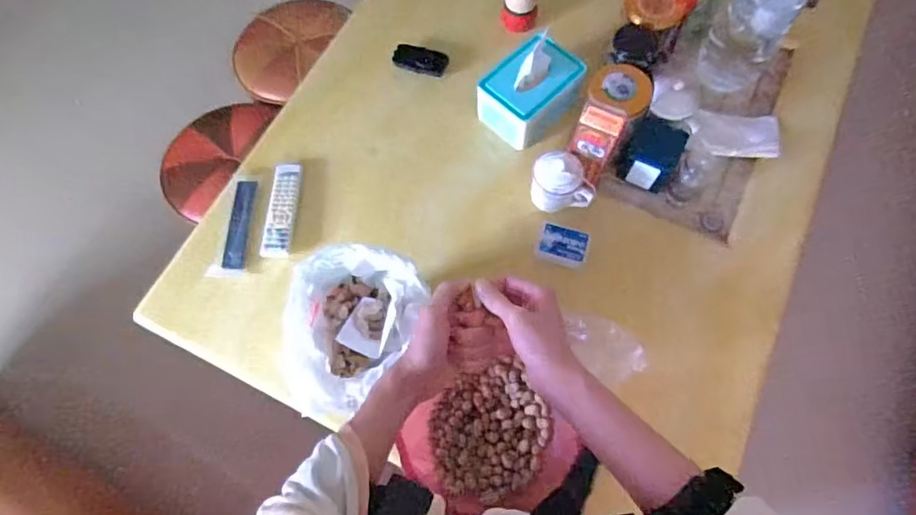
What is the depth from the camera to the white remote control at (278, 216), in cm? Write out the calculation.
Edges: (291, 162), (273, 258)
Actual size parallel to the image plane ≈ 17.7 cm
Size in pixels = sqrt((291 - 273)^2 + (258 - 162)^2) = 98 px
Focal length ≈ 530 px
Distance from the camera = focal length * actual size / size in pixels = 530 * 17.7 / 98 = 95.7 cm
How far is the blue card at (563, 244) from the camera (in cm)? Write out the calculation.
Edges: (539, 238), (587, 252)
Actual size parallel to the image plane ≈ 8.7 cm
Size in pixels = sqrt((587 - 539)^2 + (252 - 238)^2) = 50 px
Distance from the camera = focal length * actual size / size in pixels = 530 * 8.7 / 50 = 92.2 cm
